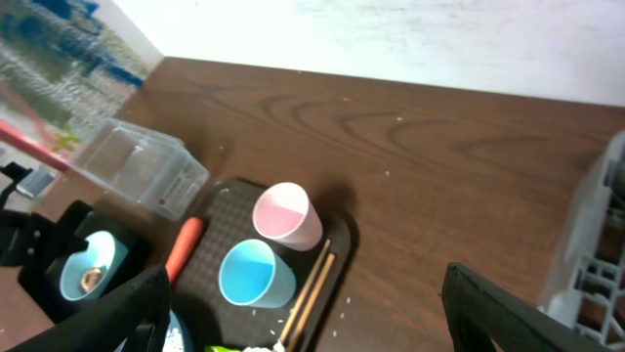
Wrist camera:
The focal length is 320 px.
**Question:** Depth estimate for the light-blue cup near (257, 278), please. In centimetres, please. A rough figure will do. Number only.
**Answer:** 42

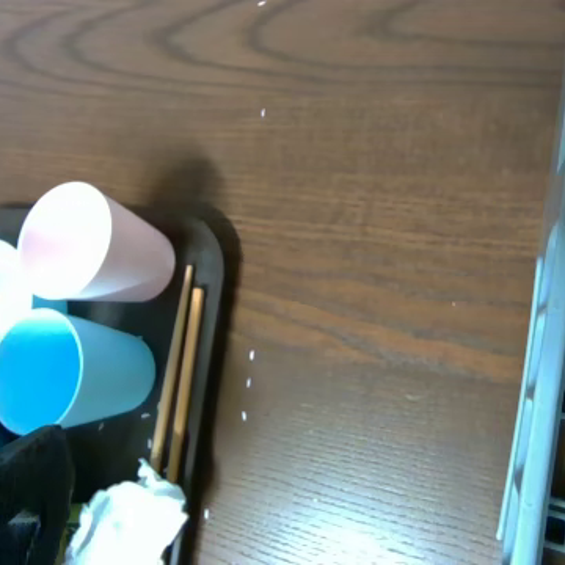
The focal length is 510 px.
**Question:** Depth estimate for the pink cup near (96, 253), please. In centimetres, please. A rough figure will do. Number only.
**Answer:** 32

